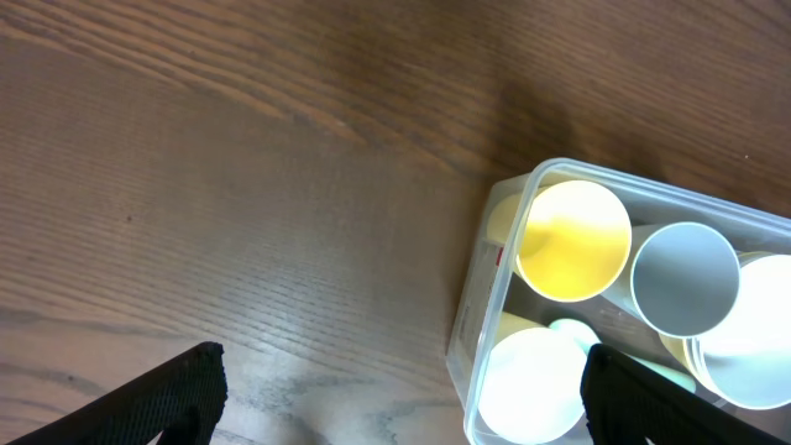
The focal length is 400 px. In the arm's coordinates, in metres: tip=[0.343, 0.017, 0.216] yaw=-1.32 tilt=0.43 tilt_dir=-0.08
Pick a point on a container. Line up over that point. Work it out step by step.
Container: pixel (660, 204)
Where the gripper would land: (355, 251)
Error right in the picture ≈ 0.194 m
Error up in the picture ≈ 0.039 m
Picture right, in the arm's axes = (cos(yaw), sin(yaw)) = (cos(-1.32), sin(-1.32)) = (0.248, -0.969)
Picture up, in the arm's axes = (-sin(yaw), cos(yaw)) = (0.969, 0.248)
Move = error right × picture right + error up × picture up = 0.194 × (0.248, -0.969) + 0.039 × (0.969, 0.248) = (0.086, -0.178) m
Target = tip + move = (0.343, 0.017) + (0.086, -0.178) = (0.429, -0.161) m
Distance to move = √(0.086² + (-0.178)²) = 0.198 m
Lined up to begin with (within 0.02 m)? 0.198 ≥ 0.02, so no
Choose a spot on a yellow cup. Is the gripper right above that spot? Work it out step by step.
Yellow cup: pixel (575, 242)
Where the gripper would land: (355, 251)
Error right in the picture ≈ 0.158 m
Error up in the picture ≈ 0.011 m
Picture right, in the arm's axes = (cos(yaw), sin(yaw)) = (cos(-1.32), sin(-1.32)) = (0.248, -0.969)
Picture up, in the arm's axes = (-sin(yaw), cos(yaw)) = (0.969, 0.248)
Move = error right × picture right + error up × picture up = 0.158 × (0.248, -0.969) + 0.011 × (0.969, 0.248) = (0.050, -0.150) m
Target = tip + move = (0.343, 0.017) + (0.050, -0.150) = (0.393, -0.133) m
Distance to move = √(0.050² + (-0.150)²) = 0.158 m
Lined up (within 0.02 m)? 0.158 ≥ 0.02, so no
